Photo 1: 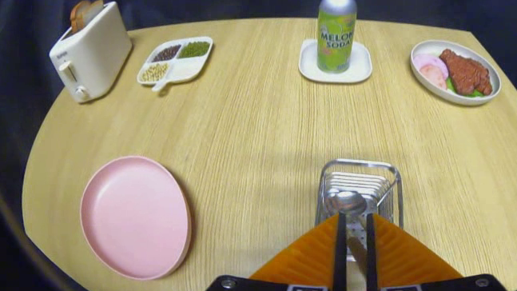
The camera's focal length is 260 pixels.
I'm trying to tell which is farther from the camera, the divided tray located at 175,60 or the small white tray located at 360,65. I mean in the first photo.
The divided tray.
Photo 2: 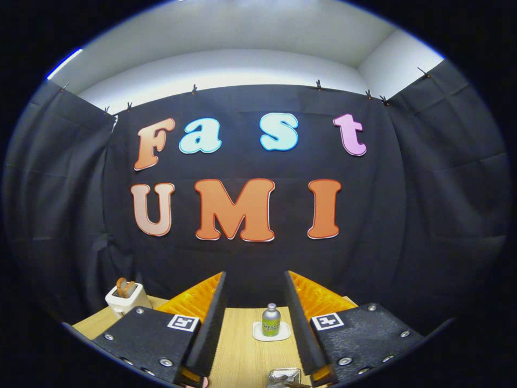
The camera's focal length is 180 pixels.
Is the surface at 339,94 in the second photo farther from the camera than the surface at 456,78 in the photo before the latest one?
Yes.
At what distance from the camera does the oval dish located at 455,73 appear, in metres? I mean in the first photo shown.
Roughly 0.344 meters.
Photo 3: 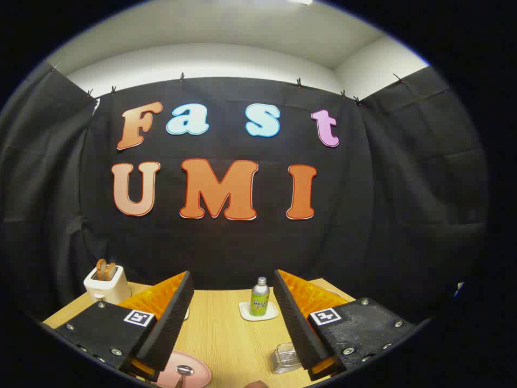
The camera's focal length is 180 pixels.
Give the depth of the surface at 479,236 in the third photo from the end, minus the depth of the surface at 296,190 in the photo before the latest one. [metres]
-0.534 meters.
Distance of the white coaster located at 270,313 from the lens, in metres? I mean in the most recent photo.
Roughly 0.482 meters.
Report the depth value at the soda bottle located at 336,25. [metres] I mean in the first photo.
Roughly 0.336 meters.
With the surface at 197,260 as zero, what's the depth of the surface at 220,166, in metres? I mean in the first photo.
Roughly 0.074 meters.
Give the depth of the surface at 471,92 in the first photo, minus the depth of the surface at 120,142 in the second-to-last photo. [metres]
-0.475 meters.
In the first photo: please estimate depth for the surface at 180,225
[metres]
Roughly 0.302 meters.
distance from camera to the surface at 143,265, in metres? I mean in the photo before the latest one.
Roughly 0.746 meters.
